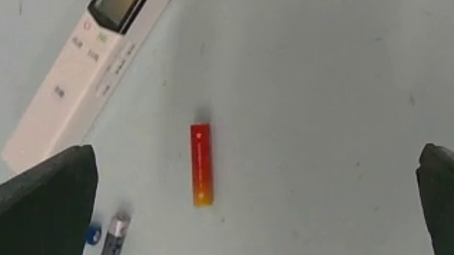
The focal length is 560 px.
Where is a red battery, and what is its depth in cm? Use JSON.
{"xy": [201, 135], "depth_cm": 29.6}
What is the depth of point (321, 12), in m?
0.284
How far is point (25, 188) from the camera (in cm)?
11.1
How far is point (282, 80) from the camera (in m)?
0.289
